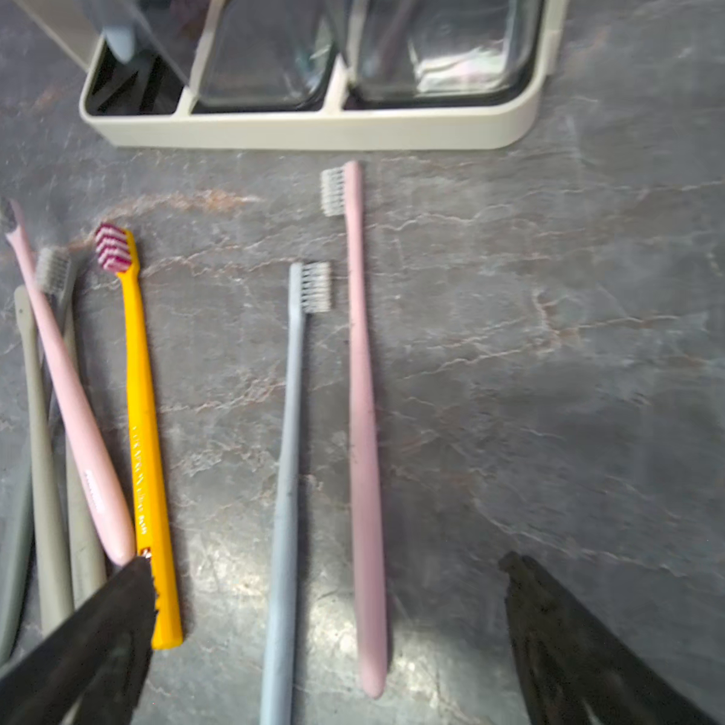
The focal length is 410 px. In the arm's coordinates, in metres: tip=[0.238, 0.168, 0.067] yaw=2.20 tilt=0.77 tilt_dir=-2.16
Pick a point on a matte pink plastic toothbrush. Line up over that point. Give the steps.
Matte pink plastic toothbrush: pixel (342, 192)
Spot straight below the gripper: (373, 546)
Gap right in the image ≈ -0.010 m
Gap up in the image ≈ 0.129 m
Image right, in the arm's axes = (cos(yaw), sin(yaw)) = (cos(2.20), sin(2.20)) = (-0.589, 0.808)
Image up, in the arm's axes = (-sin(yaw), cos(yaw)) = (-0.808, -0.589)
Move = gap right × image right + gap up × image up = -0.010 × (-0.589, 0.808) + 0.129 × (-0.808, -0.589) = (-0.098, -0.084) m
New position = tip + move = (0.238, 0.168) + (-0.098, -0.084) = (0.140, 0.084) m
Distance to move = √((-0.098)² + (-0.084)²) = 0.129 m
Lined up already (within 0.02 m)? 0.129 ≥ 0.02, so no
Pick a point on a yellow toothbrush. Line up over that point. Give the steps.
Yellow toothbrush: pixel (113, 240)
Spot straight below the gripper: (373, 546)
Gap right in the image ≈ -0.123 m
Gap up in the image ≈ 0.123 m
Image right, in the arm's axes = (cos(yaw), sin(yaw)) = (cos(2.20), sin(2.20)) = (-0.589, 0.808)
Image up, in the arm's axes = (-sin(yaw), cos(yaw)) = (-0.808, -0.589)
Move = gap right × image right + gap up × image up = -0.123 × (-0.589, 0.808) + 0.123 × (-0.808, -0.589) = (-0.027, -0.172) m
New position = tip + move = (0.238, 0.168) + (-0.027, -0.172) = (0.211, -0.004) m
Distance to move = √((-0.027)² + (-0.172)²) = 0.174 m
Lined up already (within 0.02 m)? 0.174 ≥ 0.02, so no
